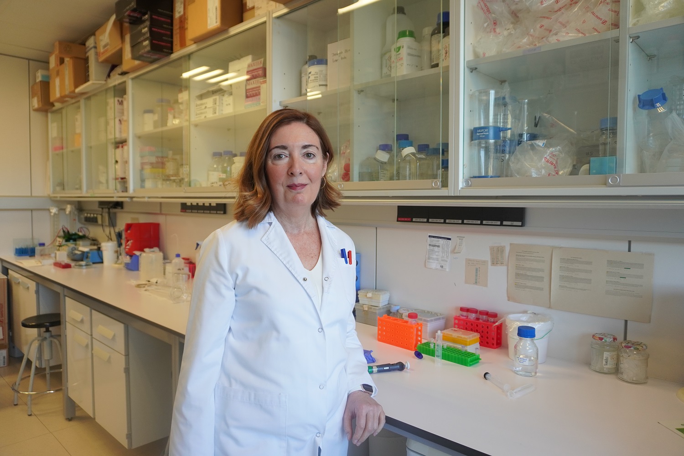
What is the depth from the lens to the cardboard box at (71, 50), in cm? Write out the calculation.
Edges: (53, 48), (86, 53)
True span parallel to the image plane: about 26.7 cm
Apparent span = sqrt((86 - 53)^2 + (53 - 48)^2) = 33 px
Focal length: about 470 px
Distance = focal length * true span / apparent span = 470 * 26.7 / 33 = 380.3 cm
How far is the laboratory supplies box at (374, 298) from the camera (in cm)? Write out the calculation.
Edges: (358, 295), (389, 299)
True span parallel to the image plane: about 13.8 cm
Apparent span = sqrt((389 - 358)^2 + (299 - 295)^2) = 31 px
Distance = focal length * true span / apparent span = 470 * 13.8 / 31 = 209.2 cm
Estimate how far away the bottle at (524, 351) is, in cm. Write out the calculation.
Edges: (528, 325), (524, 376)
True span parallel to the image plane: about 16.1 cm
Apparent span = sqrt((528 - 524)^2 + (376 - 325)^2) = 51 px
Distance = focal length * true span / apparent span = 470 * 16.1 / 51 = 148.4 cm
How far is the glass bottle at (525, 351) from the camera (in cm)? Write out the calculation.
Edges: (527, 325), (524, 376)
True span parallel to the image plane: about 16.0 cm
Apparent span = sqrt((527 - 524)^2 + (376 - 325)^2) = 51 px
Distance = focal length * true span / apparent span = 470 * 16.0 / 51 = 147.5 cm
